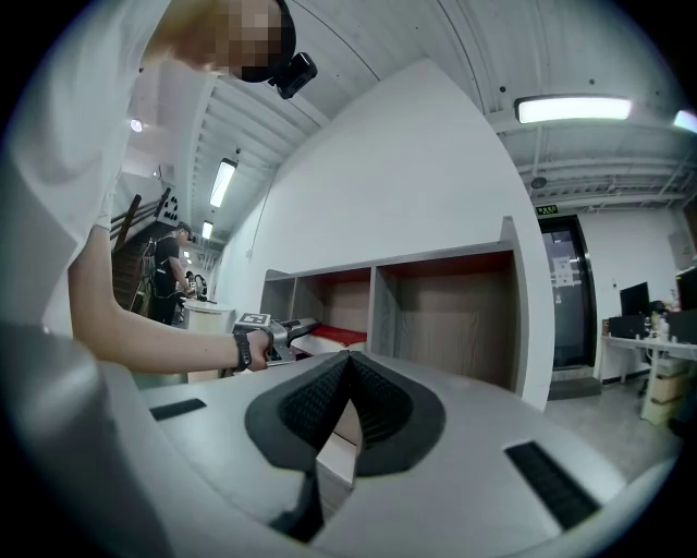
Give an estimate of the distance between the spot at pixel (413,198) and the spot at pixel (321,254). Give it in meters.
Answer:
0.447 metres.
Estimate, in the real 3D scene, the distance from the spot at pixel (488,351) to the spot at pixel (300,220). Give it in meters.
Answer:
1.063 metres.
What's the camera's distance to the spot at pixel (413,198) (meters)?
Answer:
0.482 metres.
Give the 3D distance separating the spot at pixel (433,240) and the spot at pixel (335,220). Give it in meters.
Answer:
0.457 metres.
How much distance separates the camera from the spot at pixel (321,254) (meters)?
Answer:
0.743 metres.
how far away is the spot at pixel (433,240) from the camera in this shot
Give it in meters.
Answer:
0.412 metres.
